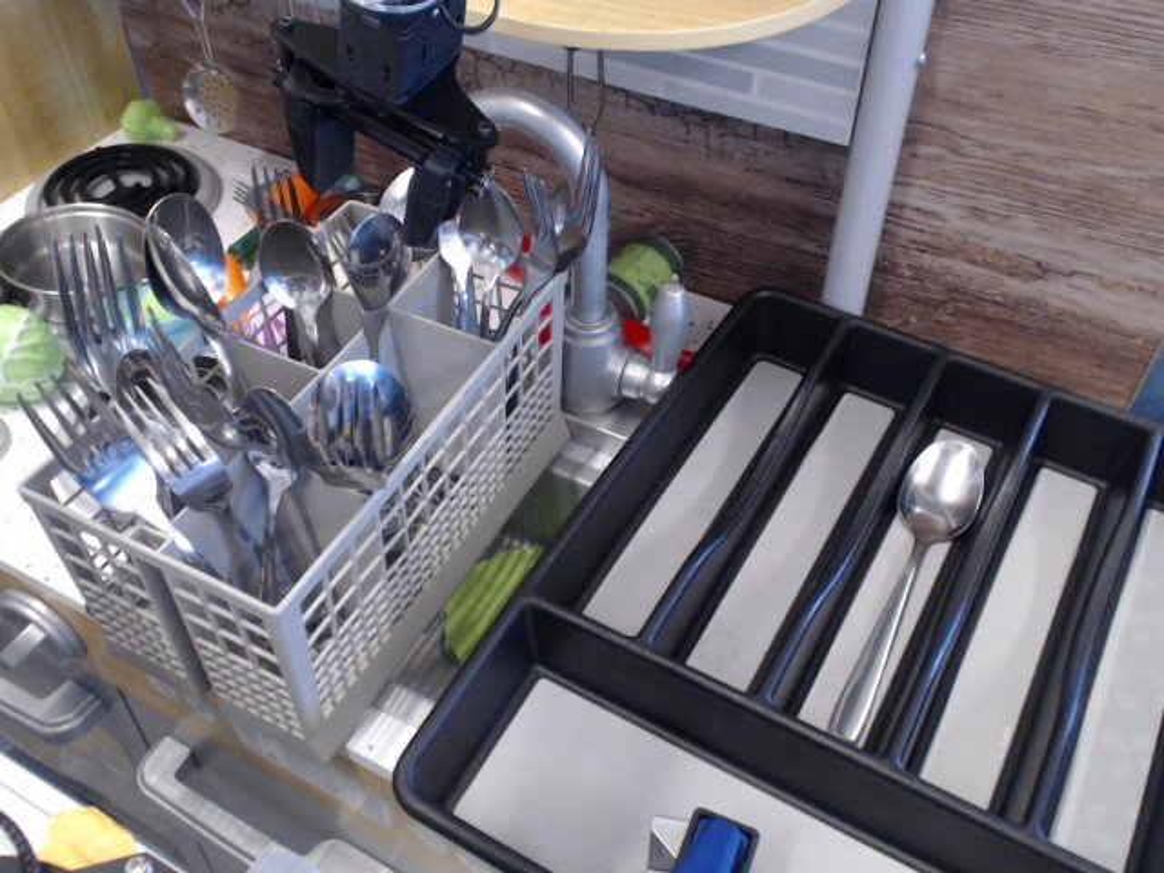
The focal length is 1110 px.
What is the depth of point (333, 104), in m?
0.444
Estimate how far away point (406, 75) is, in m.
0.411
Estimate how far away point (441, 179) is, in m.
0.430
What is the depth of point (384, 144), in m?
0.445
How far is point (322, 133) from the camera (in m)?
0.457
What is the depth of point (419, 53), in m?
0.411
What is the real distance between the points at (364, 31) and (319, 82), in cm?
4.9
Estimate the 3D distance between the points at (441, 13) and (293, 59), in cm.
7.1
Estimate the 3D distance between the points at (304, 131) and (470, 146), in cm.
7.0
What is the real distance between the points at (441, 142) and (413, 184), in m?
0.021
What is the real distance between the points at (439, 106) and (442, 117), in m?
0.006
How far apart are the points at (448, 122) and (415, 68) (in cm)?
2.3
